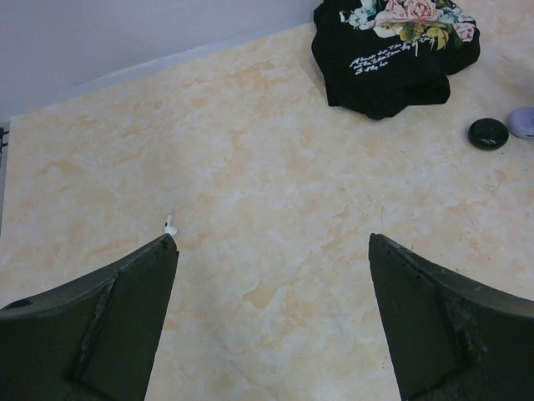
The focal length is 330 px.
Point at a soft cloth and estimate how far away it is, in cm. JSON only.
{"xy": [385, 53], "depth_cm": 46.2}
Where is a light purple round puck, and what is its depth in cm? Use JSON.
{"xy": [520, 121], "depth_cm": 44.1}
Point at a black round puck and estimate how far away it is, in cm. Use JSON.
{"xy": [488, 133], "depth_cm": 43.4}
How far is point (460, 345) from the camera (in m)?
0.076
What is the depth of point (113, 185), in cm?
48.2
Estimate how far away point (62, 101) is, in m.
0.588
